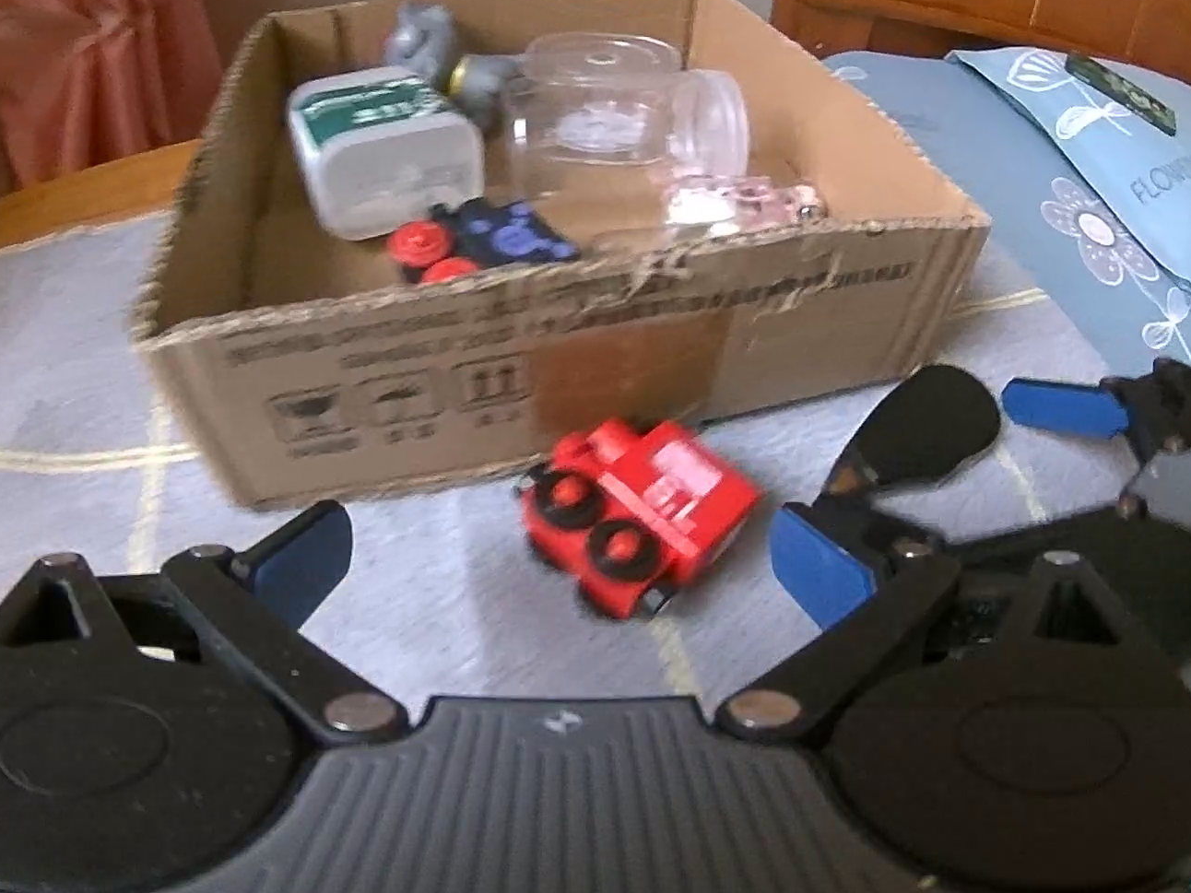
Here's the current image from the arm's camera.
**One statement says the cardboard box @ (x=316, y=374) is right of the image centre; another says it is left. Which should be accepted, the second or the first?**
the second

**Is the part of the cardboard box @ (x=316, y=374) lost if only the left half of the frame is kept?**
no

